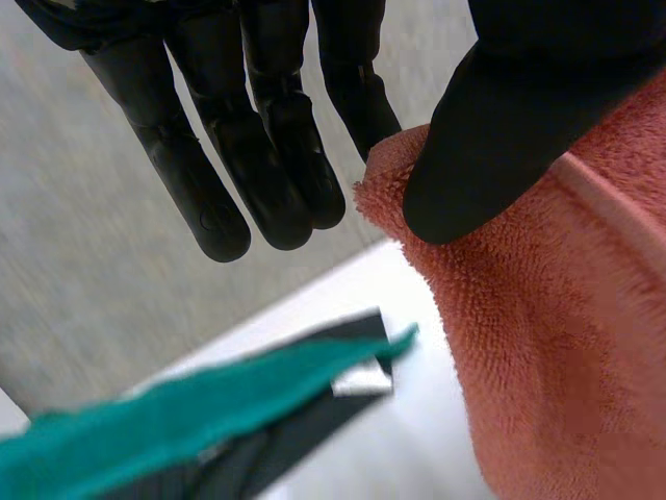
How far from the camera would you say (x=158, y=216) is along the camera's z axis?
586 millimetres

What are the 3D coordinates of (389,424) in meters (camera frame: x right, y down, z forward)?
(0.042, 0.130, 0.309)

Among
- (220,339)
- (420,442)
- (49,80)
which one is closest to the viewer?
(420,442)

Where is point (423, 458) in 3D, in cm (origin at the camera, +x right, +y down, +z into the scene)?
(5.9, 13.6, 27.0)

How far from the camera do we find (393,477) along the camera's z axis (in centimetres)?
26.6

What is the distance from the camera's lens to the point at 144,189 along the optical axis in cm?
57.4

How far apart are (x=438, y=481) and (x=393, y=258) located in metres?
0.374

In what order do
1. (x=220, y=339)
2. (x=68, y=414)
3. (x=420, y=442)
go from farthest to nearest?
(x=220, y=339)
(x=68, y=414)
(x=420, y=442)

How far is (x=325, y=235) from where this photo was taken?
2.181 feet

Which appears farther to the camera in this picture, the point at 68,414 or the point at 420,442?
the point at 68,414

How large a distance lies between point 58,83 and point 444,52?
1.850 feet

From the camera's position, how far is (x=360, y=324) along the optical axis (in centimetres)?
43.2

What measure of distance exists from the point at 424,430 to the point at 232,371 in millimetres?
177

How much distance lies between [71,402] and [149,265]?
0.780ft

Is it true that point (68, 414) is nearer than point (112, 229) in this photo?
Yes

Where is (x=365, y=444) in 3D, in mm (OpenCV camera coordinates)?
(23, 141, 301)

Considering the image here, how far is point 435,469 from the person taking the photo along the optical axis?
10.19 inches

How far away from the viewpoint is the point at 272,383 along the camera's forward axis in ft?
1.148

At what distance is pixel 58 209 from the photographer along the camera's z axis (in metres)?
0.549

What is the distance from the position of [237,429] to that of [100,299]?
37.9 centimetres

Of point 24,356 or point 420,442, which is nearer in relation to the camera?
point 420,442

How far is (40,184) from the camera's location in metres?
0.537

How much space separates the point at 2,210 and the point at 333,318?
456 mm
